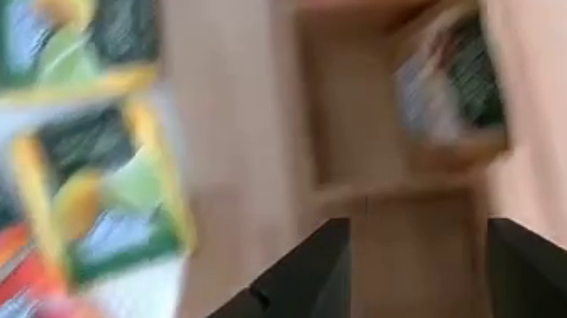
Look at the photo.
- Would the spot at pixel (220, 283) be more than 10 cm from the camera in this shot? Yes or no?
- yes
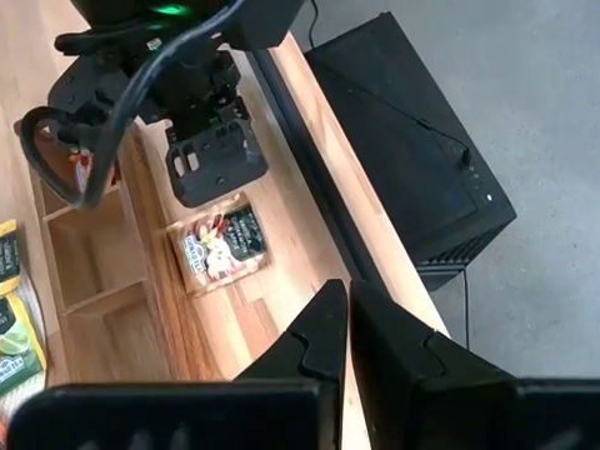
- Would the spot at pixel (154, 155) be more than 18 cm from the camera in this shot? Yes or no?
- yes
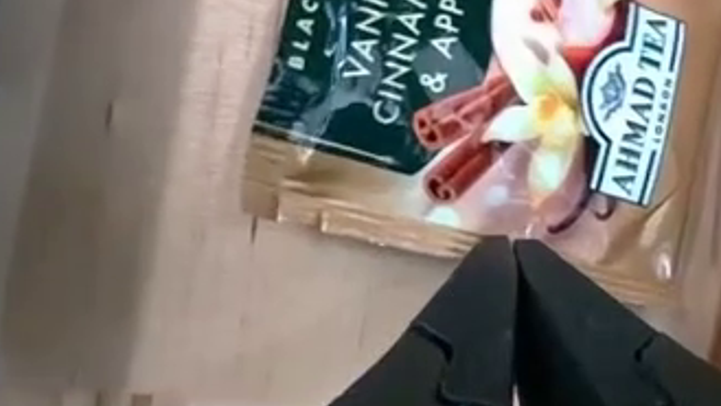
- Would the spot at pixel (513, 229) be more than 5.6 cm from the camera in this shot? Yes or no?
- yes
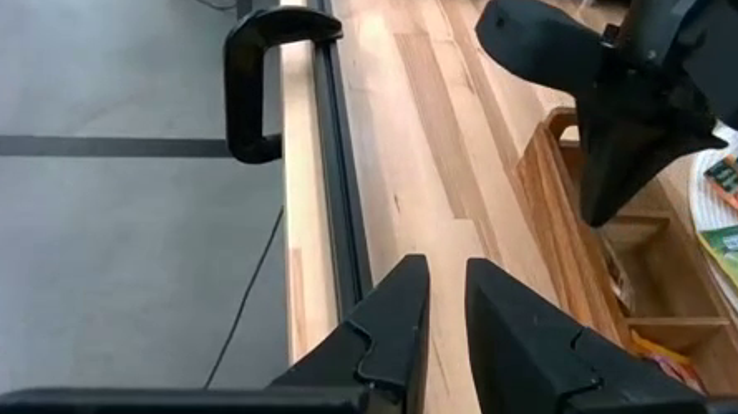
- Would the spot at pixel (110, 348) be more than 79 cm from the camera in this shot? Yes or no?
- yes
